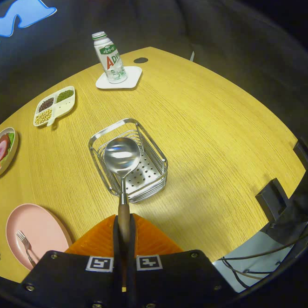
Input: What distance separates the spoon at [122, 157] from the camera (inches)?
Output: ~6.4 inches
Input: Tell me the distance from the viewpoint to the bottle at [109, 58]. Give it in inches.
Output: ~12.4 inches
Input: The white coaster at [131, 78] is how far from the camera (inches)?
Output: ~15.7 inches
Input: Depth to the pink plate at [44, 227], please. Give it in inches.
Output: ~8.0 inches
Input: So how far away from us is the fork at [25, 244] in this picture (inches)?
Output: ~7.0 inches
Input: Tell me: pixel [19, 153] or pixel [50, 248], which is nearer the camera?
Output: Pixel [50, 248]
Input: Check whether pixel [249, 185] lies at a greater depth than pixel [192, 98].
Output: No
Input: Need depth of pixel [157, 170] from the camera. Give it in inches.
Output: ~9.9 inches
